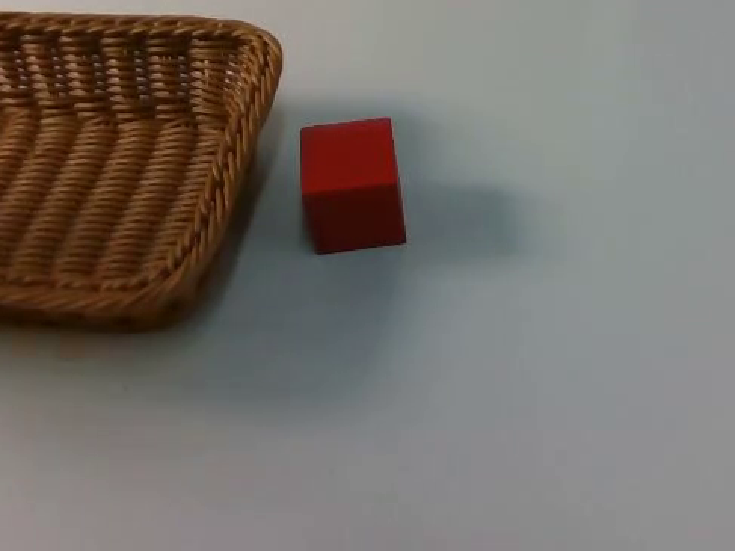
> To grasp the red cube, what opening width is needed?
4.8 centimeters.
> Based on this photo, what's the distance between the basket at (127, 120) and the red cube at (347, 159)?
16.7 centimeters.
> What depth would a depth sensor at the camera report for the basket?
55.4 centimeters.
